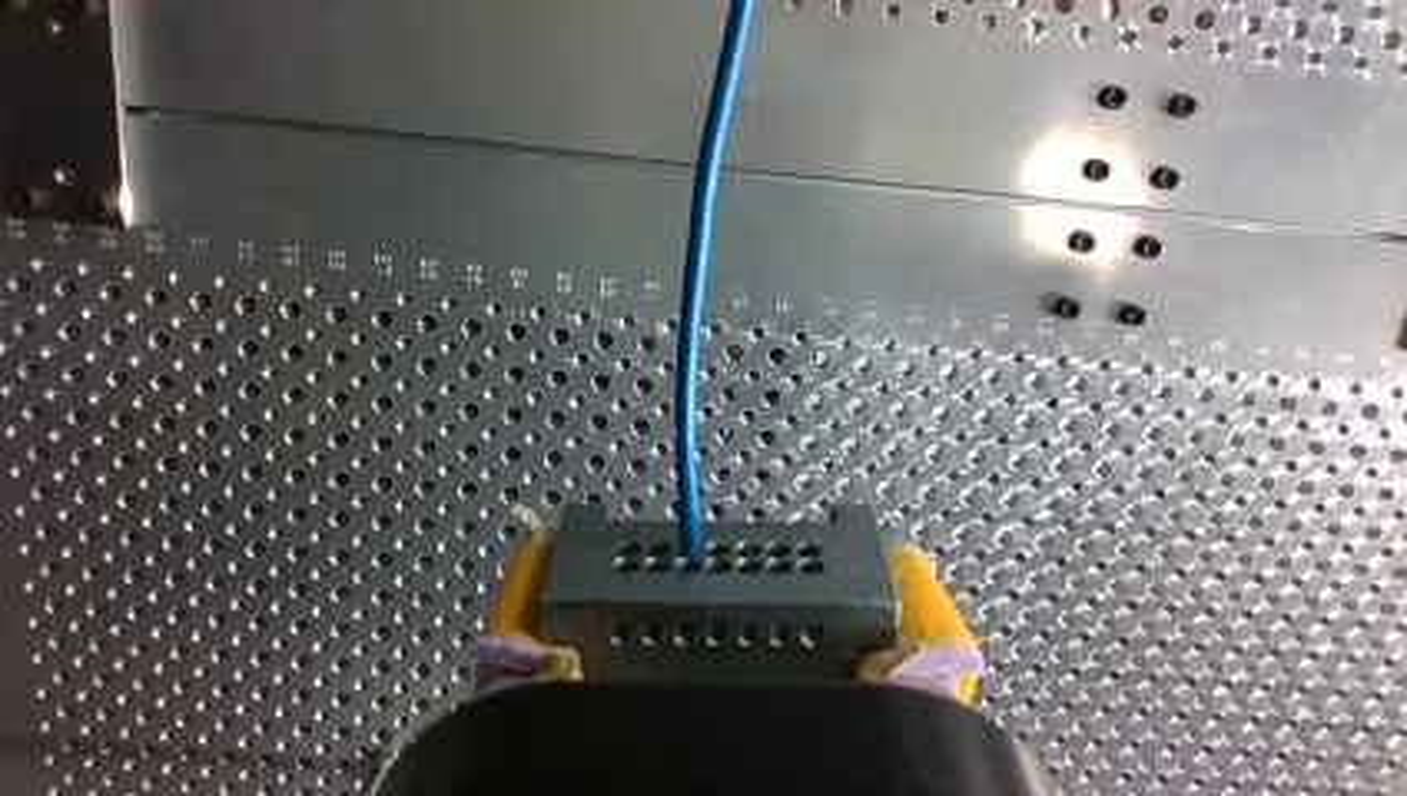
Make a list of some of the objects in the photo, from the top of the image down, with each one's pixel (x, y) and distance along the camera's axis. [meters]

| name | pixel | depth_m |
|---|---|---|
| black metal plate | [61, 160] | 0.423 |
| black screw | [28, 200] | 0.427 |

